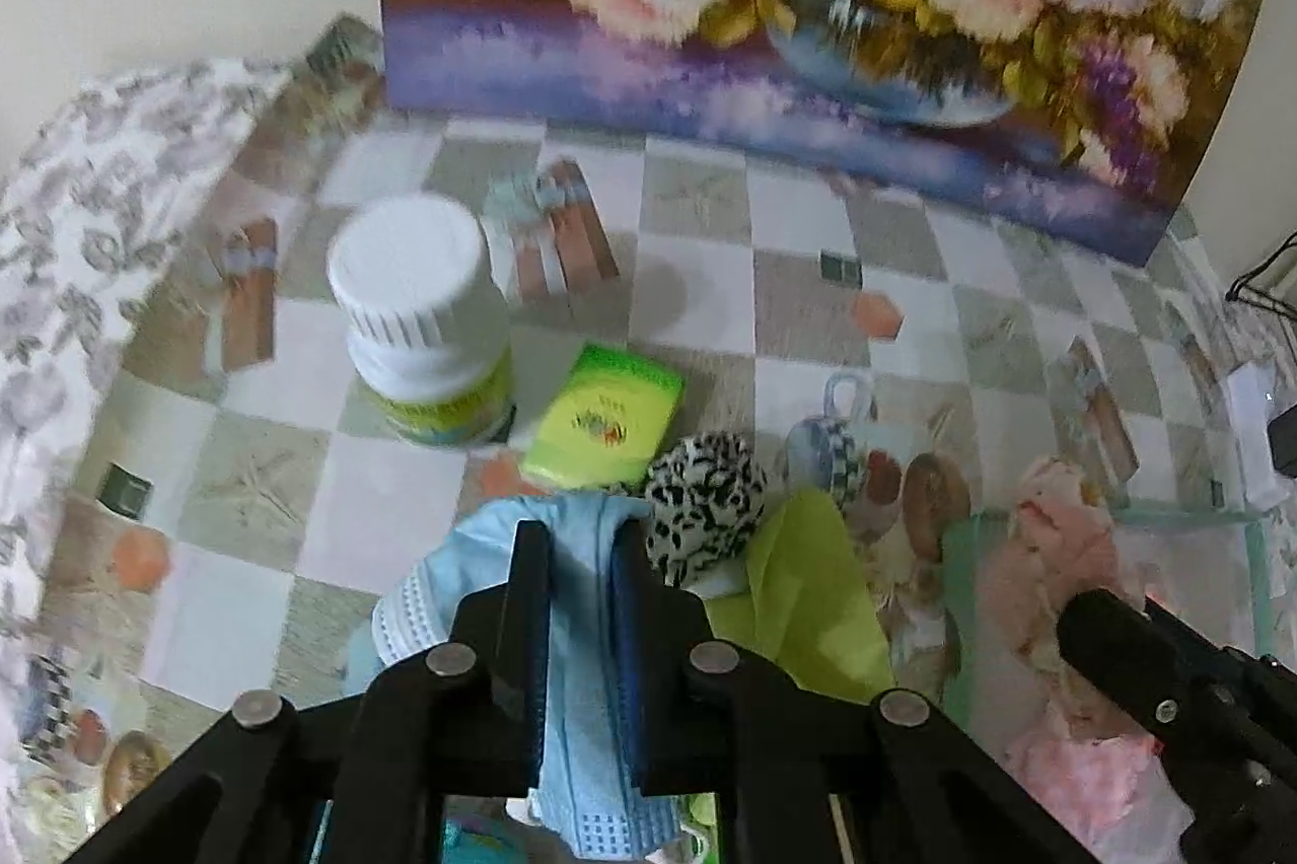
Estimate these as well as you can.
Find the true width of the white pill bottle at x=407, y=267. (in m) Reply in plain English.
Edge to edge, the white pill bottle at x=407, y=267 spans 0.054 meters.
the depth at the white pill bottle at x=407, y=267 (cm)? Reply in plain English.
Looking through the camera, the white pill bottle at x=407, y=267 is about 18.1 centimeters away.
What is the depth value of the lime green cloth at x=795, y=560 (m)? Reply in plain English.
Measured from the camera, the lime green cloth at x=795, y=560 is 0.225 meters away.
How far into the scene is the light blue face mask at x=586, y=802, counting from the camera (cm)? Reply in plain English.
In this image, the depth of the light blue face mask at x=586, y=802 is roughly 10.5 centimeters.
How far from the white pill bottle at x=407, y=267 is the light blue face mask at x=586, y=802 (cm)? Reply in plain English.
Straight-line distance, the light blue face mask at x=586, y=802 to the white pill bottle at x=407, y=267: 15.1 centimeters.
